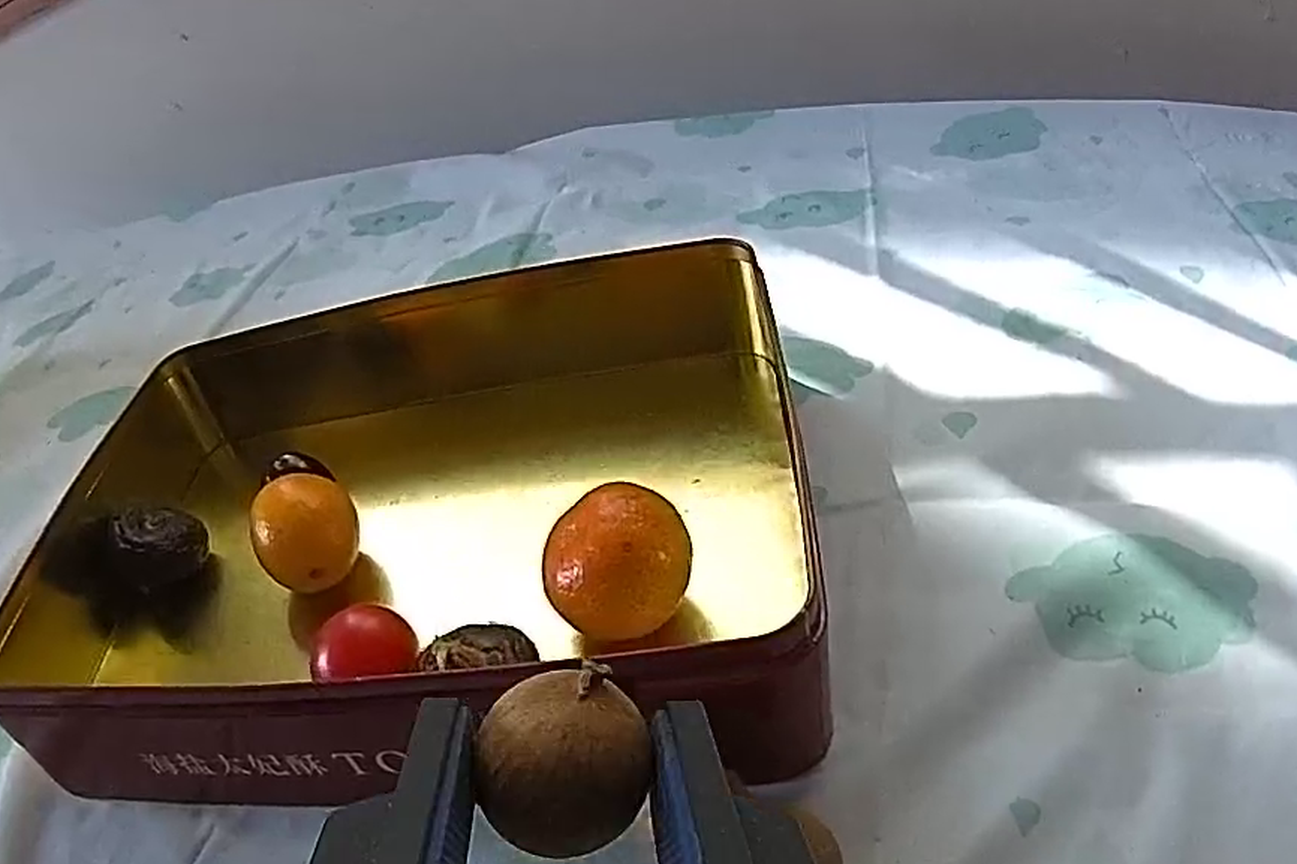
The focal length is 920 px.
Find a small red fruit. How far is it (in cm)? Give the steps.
Position in the image: (360, 641)
Endpoints: (313, 646), (413, 634)
Size in the image = √((413 − 313)² + (646 − 634)²) = 101 px
True size ≈ 2.7 cm
Depth = focal length × true size ÷ size in the image = 920 × 2.7 ÷ 101 = 24.6 cm
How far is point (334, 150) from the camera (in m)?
0.749
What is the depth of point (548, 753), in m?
0.111
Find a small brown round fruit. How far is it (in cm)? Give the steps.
Position in the image: (560, 749)
Endpoints: (521, 682), (603, 845)
Size in the image = √((603 − 521)² + (845 − 682)²) = 182 px
True size ≈ 2.4 cm
Depth = focal length × true size ÷ size in the image = 920 × 2.4 ÷ 182 = 12.1 cm
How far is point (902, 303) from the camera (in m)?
0.333
